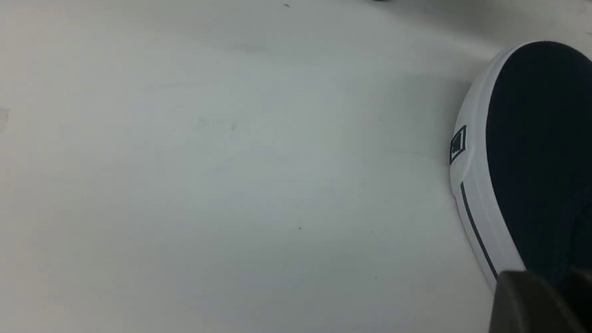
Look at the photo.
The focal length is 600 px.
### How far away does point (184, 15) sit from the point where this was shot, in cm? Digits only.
32.6

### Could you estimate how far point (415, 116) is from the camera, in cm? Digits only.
31.4

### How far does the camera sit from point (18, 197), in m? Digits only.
0.233

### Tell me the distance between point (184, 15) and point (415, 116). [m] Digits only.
0.135

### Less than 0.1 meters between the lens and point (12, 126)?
no

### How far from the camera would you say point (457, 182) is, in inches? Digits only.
11.0

